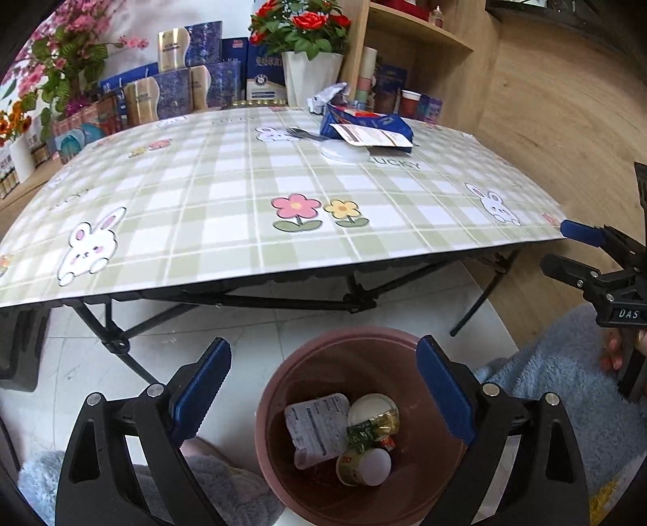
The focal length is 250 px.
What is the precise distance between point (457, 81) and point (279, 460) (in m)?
1.106

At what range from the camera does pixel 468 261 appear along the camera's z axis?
2.939 ft

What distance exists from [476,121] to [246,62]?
85.1 cm

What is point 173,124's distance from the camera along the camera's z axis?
15.85 inches

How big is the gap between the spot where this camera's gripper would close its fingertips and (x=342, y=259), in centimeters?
5.6

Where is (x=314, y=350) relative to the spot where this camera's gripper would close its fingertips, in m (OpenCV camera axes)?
(-0.009, 0.062, 0.153)

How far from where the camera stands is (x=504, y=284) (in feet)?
2.372

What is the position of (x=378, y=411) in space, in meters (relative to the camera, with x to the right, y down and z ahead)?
(0.100, 0.253, 0.382)

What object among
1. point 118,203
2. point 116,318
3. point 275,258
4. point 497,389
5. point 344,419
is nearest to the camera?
point 497,389

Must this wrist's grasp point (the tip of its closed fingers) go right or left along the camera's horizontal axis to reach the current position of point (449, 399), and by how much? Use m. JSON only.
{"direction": "right", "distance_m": 0.046}

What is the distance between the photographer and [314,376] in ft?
1.091

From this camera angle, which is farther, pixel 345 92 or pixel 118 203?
pixel 345 92

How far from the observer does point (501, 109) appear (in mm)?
564

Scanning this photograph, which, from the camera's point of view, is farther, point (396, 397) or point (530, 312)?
point (530, 312)

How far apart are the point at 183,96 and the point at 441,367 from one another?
886 mm

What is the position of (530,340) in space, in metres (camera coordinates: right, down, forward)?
(0.721, 0.248, 0.607)

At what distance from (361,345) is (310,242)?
0.196 metres

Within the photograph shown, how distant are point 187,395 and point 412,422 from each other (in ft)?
1.297

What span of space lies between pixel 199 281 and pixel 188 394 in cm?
8.7

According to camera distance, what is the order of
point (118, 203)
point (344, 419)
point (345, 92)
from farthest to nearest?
1. point (345, 92)
2. point (344, 419)
3. point (118, 203)

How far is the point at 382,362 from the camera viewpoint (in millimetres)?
342

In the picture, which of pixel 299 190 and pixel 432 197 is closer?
pixel 299 190

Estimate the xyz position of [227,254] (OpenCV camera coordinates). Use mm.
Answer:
(-63, -10, 159)

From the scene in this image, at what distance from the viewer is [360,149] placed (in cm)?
30.0

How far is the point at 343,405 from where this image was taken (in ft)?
1.290

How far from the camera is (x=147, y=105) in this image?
0.523 metres

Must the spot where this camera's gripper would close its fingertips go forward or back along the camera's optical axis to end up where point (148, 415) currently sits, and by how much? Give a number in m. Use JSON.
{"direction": "back", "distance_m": 0.079}
